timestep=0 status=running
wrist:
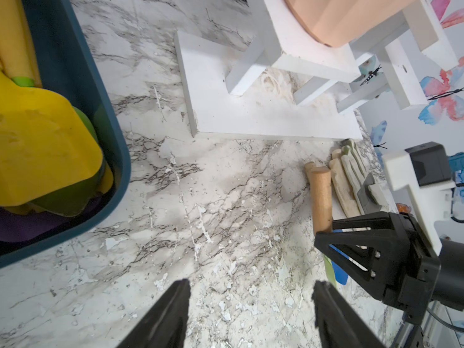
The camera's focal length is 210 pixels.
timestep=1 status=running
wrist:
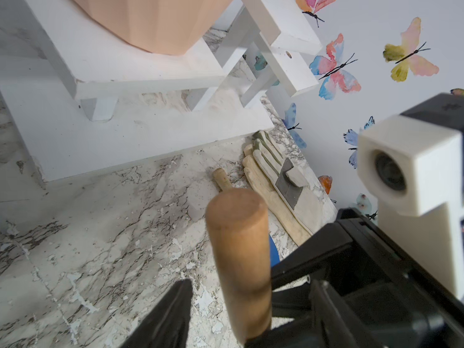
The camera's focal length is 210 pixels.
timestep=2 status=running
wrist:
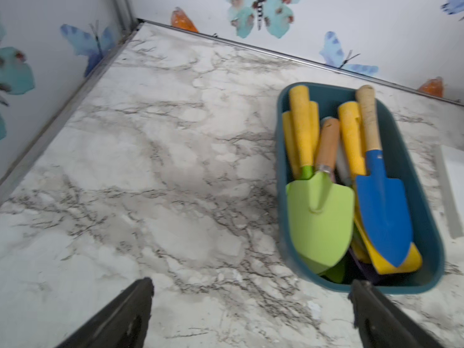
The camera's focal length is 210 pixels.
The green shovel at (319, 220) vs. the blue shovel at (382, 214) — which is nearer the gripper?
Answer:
The green shovel
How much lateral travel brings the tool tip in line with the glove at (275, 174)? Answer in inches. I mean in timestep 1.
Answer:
2.3 in right
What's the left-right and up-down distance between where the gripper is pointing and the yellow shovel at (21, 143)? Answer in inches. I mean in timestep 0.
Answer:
6.7 in left, 1.4 in up
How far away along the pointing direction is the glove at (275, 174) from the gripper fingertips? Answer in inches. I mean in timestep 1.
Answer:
14.5 in
